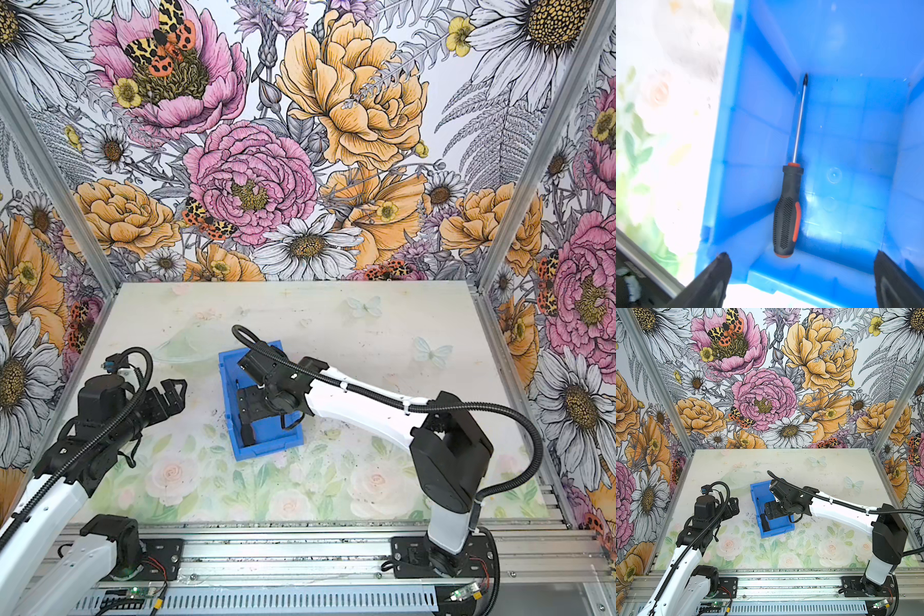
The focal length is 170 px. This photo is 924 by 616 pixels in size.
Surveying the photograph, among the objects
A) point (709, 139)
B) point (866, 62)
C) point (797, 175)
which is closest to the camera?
point (866, 62)

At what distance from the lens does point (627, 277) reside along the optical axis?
29.7 cm

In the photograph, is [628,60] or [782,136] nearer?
[782,136]

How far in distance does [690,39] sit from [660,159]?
0.592ft

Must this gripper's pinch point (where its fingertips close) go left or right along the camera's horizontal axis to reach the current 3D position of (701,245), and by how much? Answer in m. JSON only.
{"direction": "left", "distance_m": 0.062}

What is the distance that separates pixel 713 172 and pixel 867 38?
5.81 inches

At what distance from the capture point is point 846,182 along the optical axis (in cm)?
18.3

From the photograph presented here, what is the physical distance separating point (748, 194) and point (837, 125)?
121 mm

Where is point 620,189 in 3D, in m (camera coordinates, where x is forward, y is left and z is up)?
(0.351, 0.251, -0.059)

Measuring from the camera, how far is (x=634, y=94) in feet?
1.139

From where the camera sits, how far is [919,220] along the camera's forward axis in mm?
100

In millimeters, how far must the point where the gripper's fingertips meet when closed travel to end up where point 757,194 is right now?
83

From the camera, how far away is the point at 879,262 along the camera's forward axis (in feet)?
0.265

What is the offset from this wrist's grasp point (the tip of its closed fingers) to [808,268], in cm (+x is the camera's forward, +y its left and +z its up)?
(8.6, -2.5, -6.1)

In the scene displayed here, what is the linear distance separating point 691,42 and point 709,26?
0.038 m

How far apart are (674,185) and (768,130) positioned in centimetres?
20.8

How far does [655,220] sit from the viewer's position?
31.3 centimetres

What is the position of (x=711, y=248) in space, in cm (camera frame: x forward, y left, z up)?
(12.7, 3.9, -6.1)

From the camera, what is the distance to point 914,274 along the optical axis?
0.305ft

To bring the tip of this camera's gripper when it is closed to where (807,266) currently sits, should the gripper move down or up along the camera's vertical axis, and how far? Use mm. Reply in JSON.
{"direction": "down", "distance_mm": 61}

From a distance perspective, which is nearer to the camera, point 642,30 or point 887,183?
point 887,183

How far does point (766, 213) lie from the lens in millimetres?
191

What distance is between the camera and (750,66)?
12.8cm

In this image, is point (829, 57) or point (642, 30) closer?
point (829, 57)

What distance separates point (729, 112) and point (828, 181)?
13.0cm

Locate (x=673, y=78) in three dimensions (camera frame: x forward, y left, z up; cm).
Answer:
(31.1, 14.7, 11.1)

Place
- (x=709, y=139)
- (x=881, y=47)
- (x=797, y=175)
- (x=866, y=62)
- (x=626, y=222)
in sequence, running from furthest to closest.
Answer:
(x=626, y=222)
(x=709, y=139)
(x=797, y=175)
(x=866, y=62)
(x=881, y=47)
